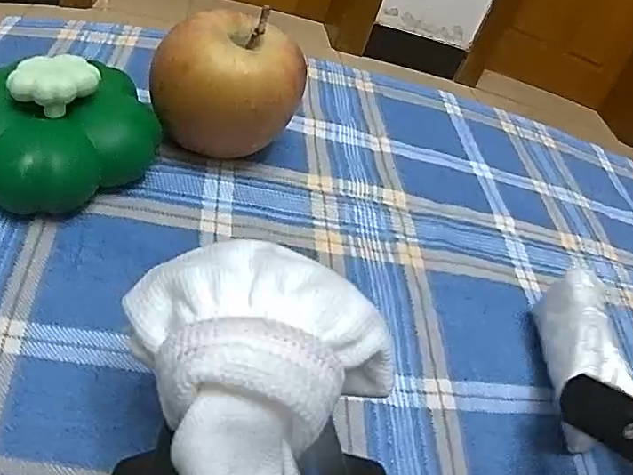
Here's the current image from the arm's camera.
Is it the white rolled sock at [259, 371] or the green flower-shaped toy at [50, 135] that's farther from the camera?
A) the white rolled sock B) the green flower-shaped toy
B) the green flower-shaped toy
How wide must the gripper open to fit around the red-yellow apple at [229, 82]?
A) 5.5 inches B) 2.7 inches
B) 2.7 inches
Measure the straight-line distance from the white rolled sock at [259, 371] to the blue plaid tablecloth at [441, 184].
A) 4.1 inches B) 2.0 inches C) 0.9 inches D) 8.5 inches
D) 8.5 inches
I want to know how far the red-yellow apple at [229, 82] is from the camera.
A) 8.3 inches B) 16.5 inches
A) 8.3 inches
